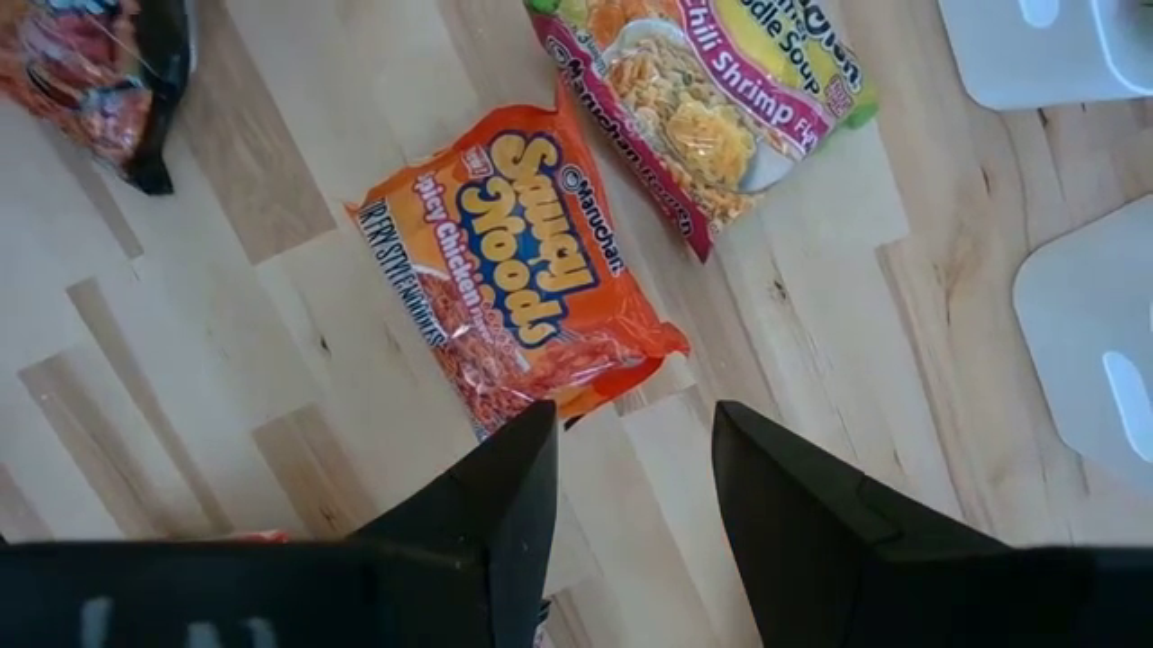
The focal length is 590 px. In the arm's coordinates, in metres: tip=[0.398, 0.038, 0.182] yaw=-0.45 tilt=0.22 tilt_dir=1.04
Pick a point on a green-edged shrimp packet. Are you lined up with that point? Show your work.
Green-edged shrimp packet: pixel (710, 90)
Where the gripper would land: (606, 327)
Gap right in the image ≈ 0.043 m
Gap up in the image ≈ 0.097 m
Image right, in the arm's axes = (cos(yaw), sin(yaw)) = (cos(-0.45), sin(-0.45)) = (0.900, -0.435)
Image up, in the arm's axes = (-sin(yaw), cos(yaw)) = (0.435, 0.900)
Move = gap right · image right + gap up · image up = 0.043 · (0.900, -0.435) + 0.097 · (0.435, 0.900) = (0.081, 0.069) m
Target = tip + move = (0.398, 0.038) + (0.081, 0.069) = (0.479, 0.107) m
Length of the move = √(0.081² + 0.069²) = 0.106 m
Lined up (within 0.02 m)? 0.106 ≥ 0.02, so no
